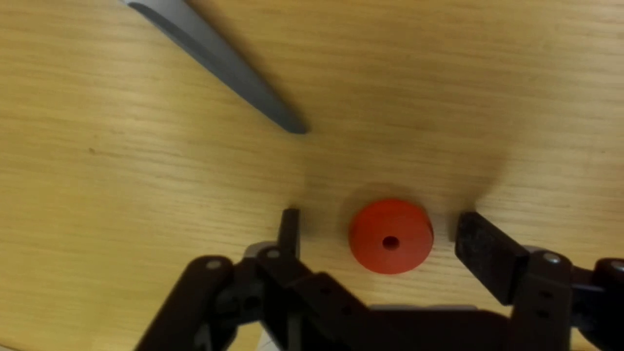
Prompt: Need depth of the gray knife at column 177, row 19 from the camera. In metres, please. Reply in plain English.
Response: Roughly 0.124 meters from the viewpoint.

